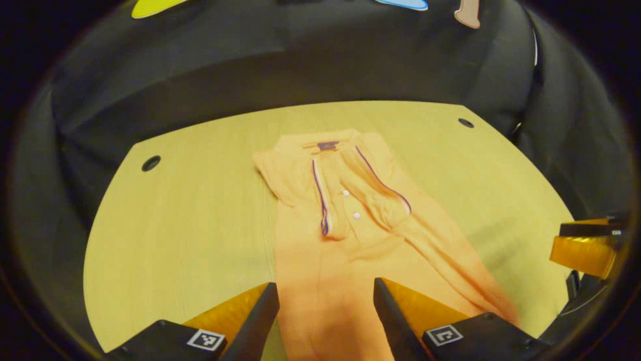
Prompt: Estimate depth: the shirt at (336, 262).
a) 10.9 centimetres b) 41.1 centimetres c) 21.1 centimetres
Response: c) 21.1 centimetres

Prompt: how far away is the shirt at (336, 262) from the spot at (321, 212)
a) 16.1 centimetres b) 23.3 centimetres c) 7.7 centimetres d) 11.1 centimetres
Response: c) 7.7 centimetres

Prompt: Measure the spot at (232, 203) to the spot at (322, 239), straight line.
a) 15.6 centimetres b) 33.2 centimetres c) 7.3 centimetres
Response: a) 15.6 centimetres

